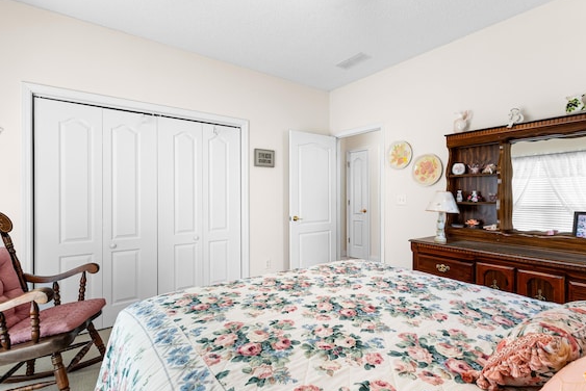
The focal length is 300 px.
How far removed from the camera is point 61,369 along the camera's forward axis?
1.75 metres

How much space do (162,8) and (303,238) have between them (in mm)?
2867

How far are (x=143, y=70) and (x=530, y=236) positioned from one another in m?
3.80

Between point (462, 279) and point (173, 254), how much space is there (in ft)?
9.14

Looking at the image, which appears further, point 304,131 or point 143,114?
point 304,131

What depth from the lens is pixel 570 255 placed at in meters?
2.04

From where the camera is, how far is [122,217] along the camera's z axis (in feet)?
9.68

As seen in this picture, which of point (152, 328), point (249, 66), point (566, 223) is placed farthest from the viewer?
point (249, 66)

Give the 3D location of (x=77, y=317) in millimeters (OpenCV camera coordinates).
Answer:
(-1340, 762, 1895)

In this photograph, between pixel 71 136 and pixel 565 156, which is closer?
pixel 565 156

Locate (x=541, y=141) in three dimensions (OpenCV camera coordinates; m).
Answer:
(2.01, -0.43, 2.39)

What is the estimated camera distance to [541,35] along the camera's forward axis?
7.91ft

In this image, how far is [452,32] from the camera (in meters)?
2.83

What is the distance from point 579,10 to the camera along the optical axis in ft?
7.31

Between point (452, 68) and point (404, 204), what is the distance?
1482 mm

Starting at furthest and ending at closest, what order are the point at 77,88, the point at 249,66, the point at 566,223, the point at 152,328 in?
the point at 249,66 > the point at 77,88 > the point at 566,223 > the point at 152,328

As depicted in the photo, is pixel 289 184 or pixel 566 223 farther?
pixel 289 184

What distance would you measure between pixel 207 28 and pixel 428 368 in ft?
10.1

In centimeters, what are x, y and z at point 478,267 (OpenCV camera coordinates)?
(146, 57, 233)

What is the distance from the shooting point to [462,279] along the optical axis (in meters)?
2.43

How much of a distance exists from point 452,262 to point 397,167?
1.34 metres

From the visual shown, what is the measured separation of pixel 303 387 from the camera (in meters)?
0.79

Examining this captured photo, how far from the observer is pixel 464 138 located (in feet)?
8.99
